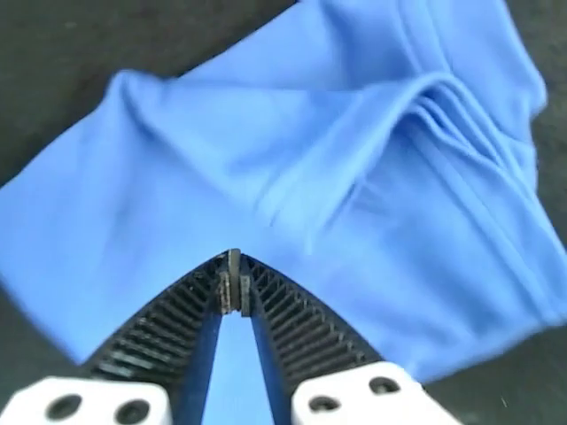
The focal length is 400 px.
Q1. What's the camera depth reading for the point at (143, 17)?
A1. 13.8 centimetres

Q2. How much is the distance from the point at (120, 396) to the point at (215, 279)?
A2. 4.7 centimetres

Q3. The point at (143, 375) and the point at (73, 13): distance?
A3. 12.4 centimetres

